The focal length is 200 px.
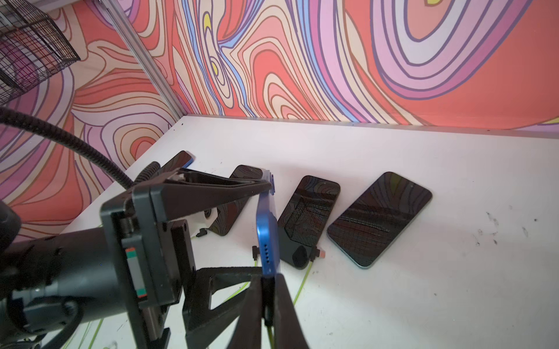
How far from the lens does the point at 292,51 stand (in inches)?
16.99

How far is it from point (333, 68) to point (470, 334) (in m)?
0.422

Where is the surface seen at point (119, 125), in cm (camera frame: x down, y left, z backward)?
(-14.9, 48.8, -63.5)

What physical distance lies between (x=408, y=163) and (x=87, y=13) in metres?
0.861

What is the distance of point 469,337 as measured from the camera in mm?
192

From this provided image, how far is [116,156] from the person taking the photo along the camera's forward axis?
64.2cm

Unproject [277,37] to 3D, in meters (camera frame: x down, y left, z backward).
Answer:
(-0.278, -0.017, -0.426)

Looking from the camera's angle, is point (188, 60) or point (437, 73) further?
point (188, 60)

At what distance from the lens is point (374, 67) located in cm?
37.4

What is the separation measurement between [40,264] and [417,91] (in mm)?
520

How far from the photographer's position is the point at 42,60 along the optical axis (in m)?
0.447

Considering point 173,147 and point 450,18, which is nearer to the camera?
point 450,18

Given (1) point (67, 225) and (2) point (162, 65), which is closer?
(1) point (67, 225)

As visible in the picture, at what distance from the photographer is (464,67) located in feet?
1.030

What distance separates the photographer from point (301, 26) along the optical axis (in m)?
0.389

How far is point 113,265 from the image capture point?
0.114 metres

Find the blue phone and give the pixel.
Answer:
(266,229)

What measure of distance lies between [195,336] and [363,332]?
0.186 m

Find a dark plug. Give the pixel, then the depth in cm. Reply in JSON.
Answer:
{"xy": [267, 299], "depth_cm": 7.7}
